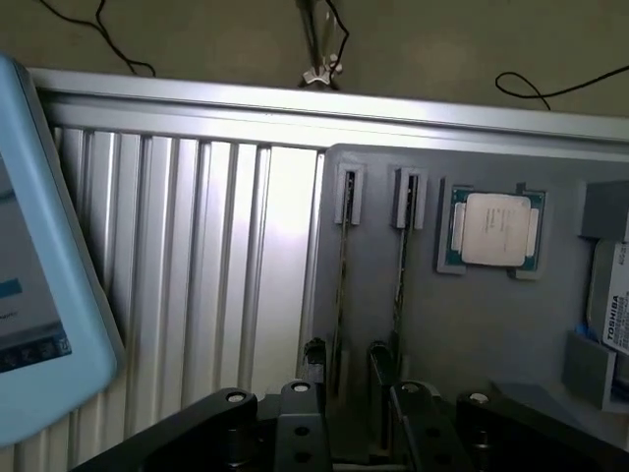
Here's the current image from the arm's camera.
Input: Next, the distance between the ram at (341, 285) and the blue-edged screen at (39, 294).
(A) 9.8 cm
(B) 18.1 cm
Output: (B)
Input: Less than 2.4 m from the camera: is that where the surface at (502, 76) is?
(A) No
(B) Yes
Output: (B)
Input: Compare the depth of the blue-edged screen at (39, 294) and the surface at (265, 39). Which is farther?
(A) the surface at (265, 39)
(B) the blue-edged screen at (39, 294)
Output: (A)
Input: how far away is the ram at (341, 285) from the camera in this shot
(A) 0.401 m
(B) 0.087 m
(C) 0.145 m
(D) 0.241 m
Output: (D)
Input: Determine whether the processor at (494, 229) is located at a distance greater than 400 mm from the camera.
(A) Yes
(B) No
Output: (B)
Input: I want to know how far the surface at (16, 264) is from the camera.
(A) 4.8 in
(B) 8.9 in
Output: (B)
